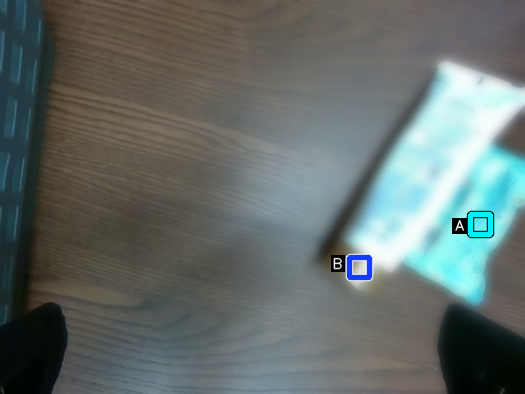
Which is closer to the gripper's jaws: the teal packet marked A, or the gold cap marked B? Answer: gold cap
